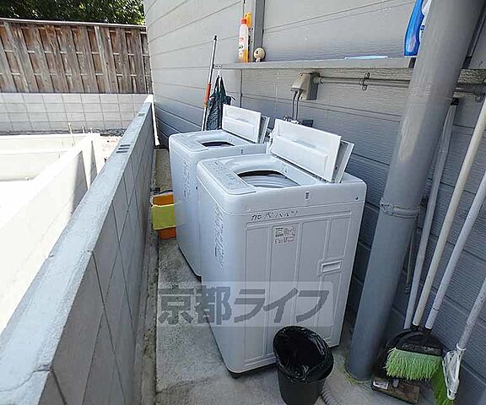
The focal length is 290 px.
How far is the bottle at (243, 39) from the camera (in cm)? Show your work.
Edge pixels: (244, 17), (243, 62)
Real size ≈ 29.8 cm
Size in the image = √((244 − 243)² + (62 − 17)²) = 45 px
Distance from the camera = focal length × real size / size in the image = 290 × 29.8 / 45 = 192.0 cm
